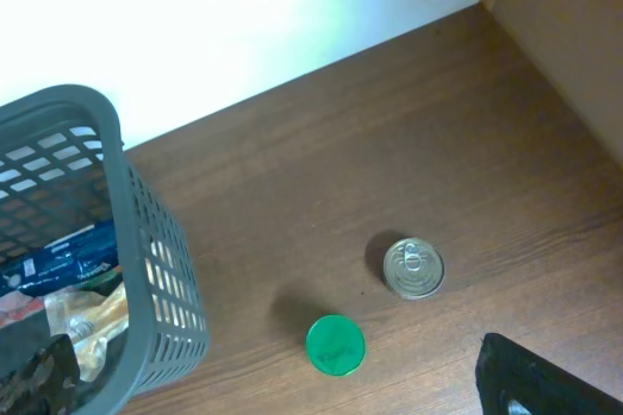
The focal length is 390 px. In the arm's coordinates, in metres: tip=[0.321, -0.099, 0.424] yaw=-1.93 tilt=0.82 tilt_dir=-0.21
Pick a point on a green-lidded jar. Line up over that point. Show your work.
Green-lidded jar: pixel (337, 349)
Going straight down, the gripper lands at: (332, 365)
Offset right in the picture ~ 0.006 m
Offset up in the picture ~ 0.017 m
Picture right, in the arm's axes = (cos(yaw), sin(yaw)) = (cos(-1.93), sin(-1.93)) = (-0.352, -0.936)
Picture up, in the arm's axes = (-sin(yaw), cos(yaw)) = (0.936, -0.352)
Move = offset right * picture right + offset up * picture up = 0.006 * (-0.352, -0.936) + 0.017 * (0.936, -0.352) = (0.014, -0.012) m
Target = tip + move = (0.321, -0.099) + (0.014, -0.012) = (0.335, -0.111) m
Length of the move = sqrt(0.014**2 + (-0.012)**2) = 0.018 m
Lined up before moving (within 0.02 m)? 0.018 < 0.02, so yes
